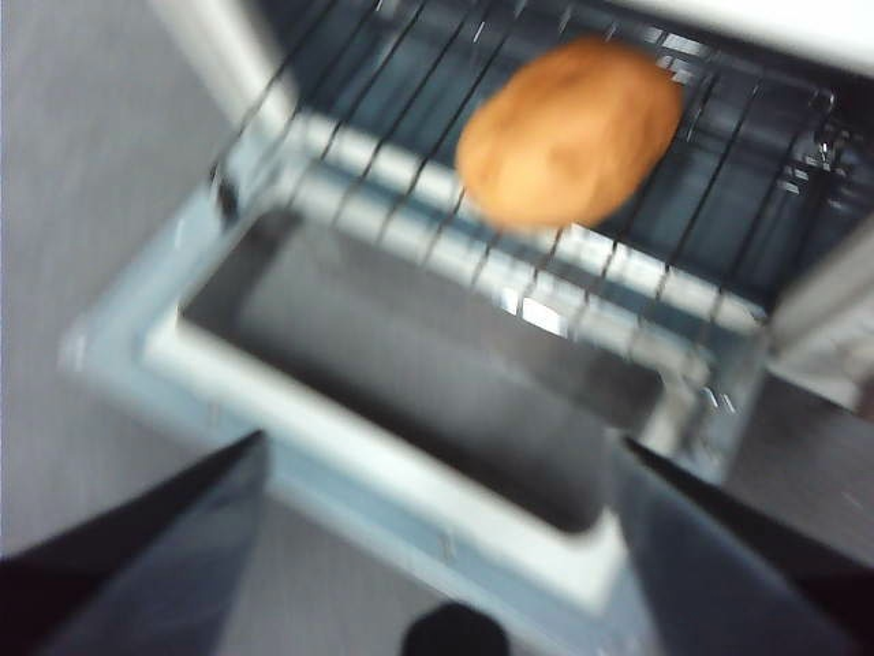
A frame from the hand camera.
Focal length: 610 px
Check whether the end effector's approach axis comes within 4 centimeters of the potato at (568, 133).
no
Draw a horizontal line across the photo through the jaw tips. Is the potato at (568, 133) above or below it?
above
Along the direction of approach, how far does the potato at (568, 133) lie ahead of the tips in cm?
11.2
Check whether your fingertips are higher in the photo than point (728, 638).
yes
